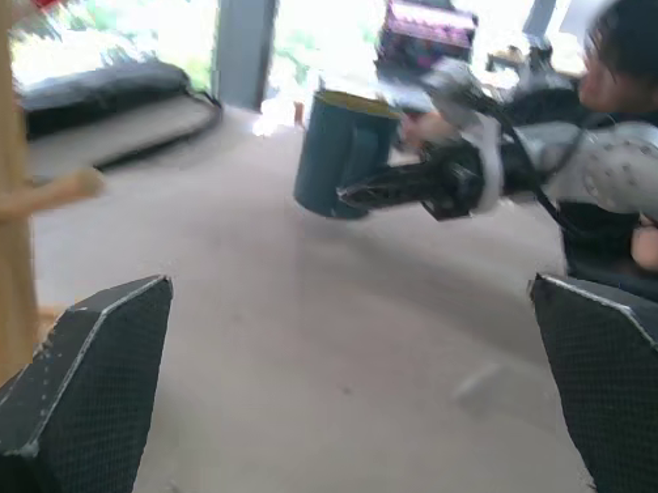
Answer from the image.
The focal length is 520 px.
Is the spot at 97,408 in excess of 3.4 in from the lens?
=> no
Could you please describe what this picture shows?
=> A blurry view over a pale tabletop shows a robot arm's gripper at a teal mug, with a wooden stand on the left, a person on the right and bright windows behind.
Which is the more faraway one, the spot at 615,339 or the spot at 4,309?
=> The spot at 4,309 is the farther one.
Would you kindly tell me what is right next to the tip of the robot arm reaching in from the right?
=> A teal mug.
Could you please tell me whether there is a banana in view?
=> No, there is no banana in view.
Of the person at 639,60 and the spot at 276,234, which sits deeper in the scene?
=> The person at 639,60.
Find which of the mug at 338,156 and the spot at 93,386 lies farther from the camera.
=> I'd go with the mug at 338,156.
